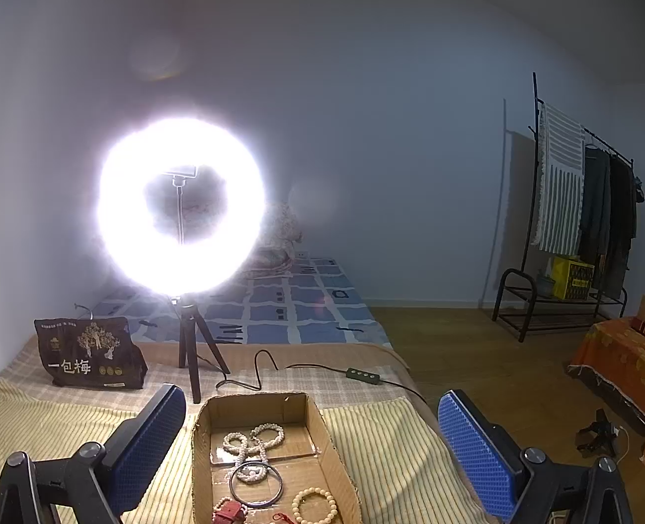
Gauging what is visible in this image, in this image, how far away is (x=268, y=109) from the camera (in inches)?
63.66

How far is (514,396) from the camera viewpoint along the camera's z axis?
1.027 meters

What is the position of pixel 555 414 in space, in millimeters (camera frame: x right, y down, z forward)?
(980, 586, 871)

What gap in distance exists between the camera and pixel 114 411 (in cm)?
39.6

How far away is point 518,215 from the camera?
1.941 meters

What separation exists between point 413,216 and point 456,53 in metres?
1.274

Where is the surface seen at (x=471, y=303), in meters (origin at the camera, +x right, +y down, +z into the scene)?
(1.101, 0.278, 2.057)

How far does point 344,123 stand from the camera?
5.534 ft

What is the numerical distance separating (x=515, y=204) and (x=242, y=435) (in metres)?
2.288

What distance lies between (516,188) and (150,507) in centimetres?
248.3

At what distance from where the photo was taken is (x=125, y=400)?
0.443m

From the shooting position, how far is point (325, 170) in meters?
1.743

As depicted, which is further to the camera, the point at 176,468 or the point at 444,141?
the point at 444,141

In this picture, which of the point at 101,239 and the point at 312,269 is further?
the point at 312,269

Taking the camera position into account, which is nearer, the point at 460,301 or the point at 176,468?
the point at 176,468

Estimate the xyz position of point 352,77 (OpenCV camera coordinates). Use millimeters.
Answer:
(188, -1137, 1622)

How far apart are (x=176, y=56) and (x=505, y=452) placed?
2.162 meters

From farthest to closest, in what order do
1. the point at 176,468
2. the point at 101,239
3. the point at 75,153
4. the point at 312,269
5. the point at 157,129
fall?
1. the point at 312,269
2. the point at 101,239
3. the point at 75,153
4. the point at 157,129
5. the point at 176,468

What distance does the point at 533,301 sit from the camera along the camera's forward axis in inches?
57.66

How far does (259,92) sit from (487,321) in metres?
2.028

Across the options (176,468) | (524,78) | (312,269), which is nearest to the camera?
(176,468)

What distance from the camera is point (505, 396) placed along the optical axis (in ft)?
3.377

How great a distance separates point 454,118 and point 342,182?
900 millimetres
